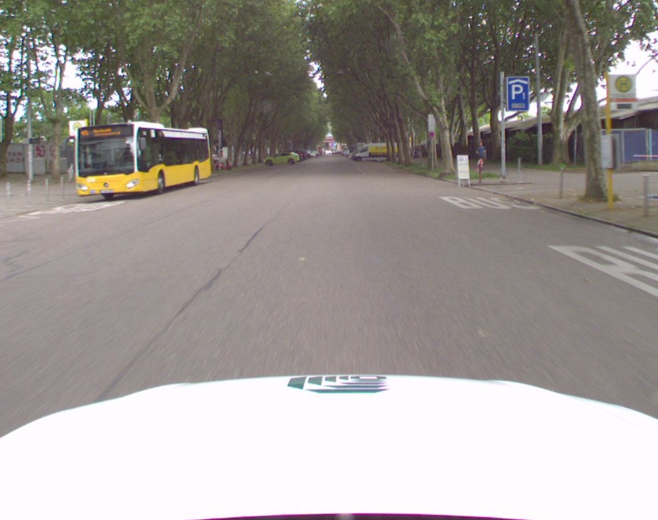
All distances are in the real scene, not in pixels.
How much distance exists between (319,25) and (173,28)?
43.6 feet

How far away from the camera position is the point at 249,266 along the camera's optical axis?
8.09 metres

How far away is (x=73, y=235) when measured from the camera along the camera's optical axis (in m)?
12.6

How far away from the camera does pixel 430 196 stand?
20486 mm

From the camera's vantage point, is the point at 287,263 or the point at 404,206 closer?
the point at 287,263

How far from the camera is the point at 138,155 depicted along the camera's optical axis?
2308 cm

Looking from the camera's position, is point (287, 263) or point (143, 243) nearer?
point (287, 263)

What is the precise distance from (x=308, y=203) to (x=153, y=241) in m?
7.45

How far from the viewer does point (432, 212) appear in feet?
48.9

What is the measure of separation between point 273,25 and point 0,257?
34855 millimetres

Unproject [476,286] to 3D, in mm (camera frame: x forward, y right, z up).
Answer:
(6844, 1622, -263)

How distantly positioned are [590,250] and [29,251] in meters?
9.22

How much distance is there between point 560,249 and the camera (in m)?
9.44

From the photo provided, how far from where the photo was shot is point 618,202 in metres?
16.1

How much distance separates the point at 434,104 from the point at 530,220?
25.2m

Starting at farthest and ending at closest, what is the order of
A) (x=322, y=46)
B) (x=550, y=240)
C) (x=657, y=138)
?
(x=322, y=46) > (x=657, y=138) > (x=550, y=240)

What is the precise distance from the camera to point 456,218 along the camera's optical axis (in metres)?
13.5

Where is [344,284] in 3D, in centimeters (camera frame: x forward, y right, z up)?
(692, 17, -25)

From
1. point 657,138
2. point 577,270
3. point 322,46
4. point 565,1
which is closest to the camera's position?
point 577,270

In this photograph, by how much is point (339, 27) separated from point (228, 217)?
97.9 feet

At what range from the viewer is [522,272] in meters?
7.57

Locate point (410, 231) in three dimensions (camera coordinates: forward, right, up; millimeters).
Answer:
(11383, 1519, 552)
